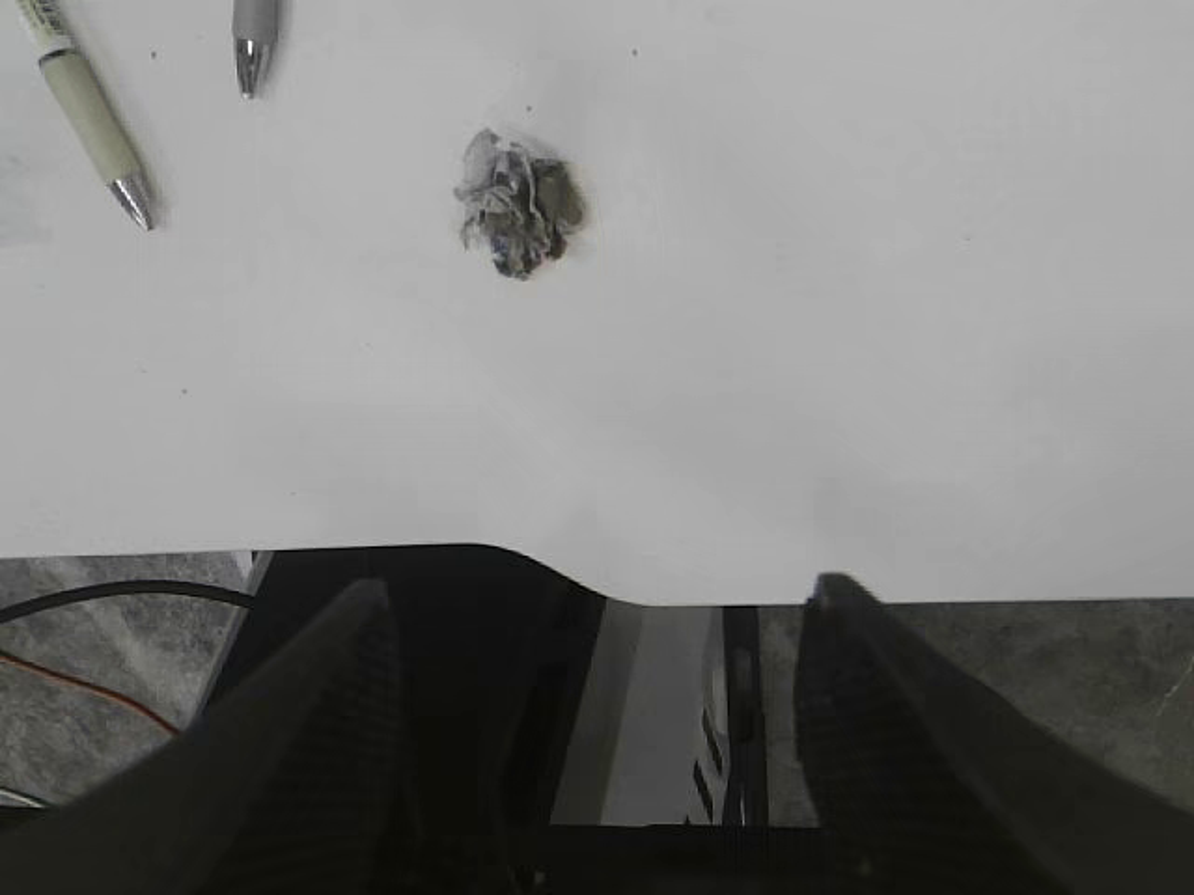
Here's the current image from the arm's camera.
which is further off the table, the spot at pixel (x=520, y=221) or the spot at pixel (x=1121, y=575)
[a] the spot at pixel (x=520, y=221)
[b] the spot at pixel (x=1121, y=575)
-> [a] the spot at pixel (x=520, y=221)
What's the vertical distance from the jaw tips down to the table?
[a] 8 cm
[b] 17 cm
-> [b] 17 cm
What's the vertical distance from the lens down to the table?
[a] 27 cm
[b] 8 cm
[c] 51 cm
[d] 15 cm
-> [a] 27 cm
